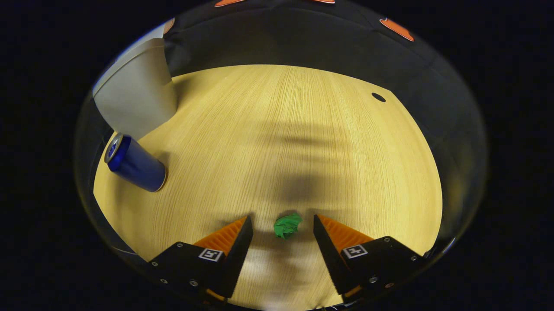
Is the distance from the camera to the pale wooden bench at (x=277, y=129) smaller than the distance from the camera to the spot at pixel (x=230, y=216)?
no
Quick sanity check: the spot at pixel (x=322, y=146) more than 130 mm out from the camera?
yes
what depth is the spot at pixel (x=338, y=213) at
Answer in millimetres.
171
